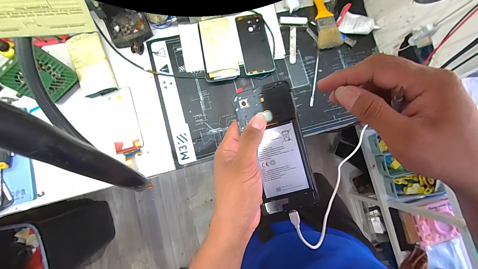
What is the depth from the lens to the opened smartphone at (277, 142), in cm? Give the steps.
Edges: (259, 87), (291, 210)
Physical size across the view ≈ 15.6 cm
Apparent size = √((291 − 259)² + (210 − 87)²) = 127 px
Focal length ≈ 210 px
Depth = focal length × physical size ÷ apparent size = 210 × 15.6 ÷ 127 = 25.8 cm
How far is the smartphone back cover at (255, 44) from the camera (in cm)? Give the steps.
Edges: (250, 14), (262, 74)
Physical size across the view ≈ 15.5 cm
Apparent size = √((262 − 250)² + (74 − 14)²) = 61 px
Depth = focal length × physical size ÷ apparent size = 210 × 15.5 ÷ 61 = 53.4 cm
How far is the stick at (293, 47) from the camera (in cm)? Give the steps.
Edges: (292, 26), (292, 64)
Physical size across the view ≈ 9.8 cm
Apparent size = 64 − 26 = 38 px
Depth = focal length × physical size ÷ apparent size = 210 × 9.8 ÷ 38 = 54.2 cm
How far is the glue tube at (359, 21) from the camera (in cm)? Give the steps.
Edges: (337, 26), (379, 27)
Physical size across the view ≈ 10.9 cm
Apparent size = √((379 − 337)² + (27 − 26)²) = 42 px
Depth = focal length × physical size ÷ apparent size = 210 × 10.9 ÷ 42 = 54.5 cm
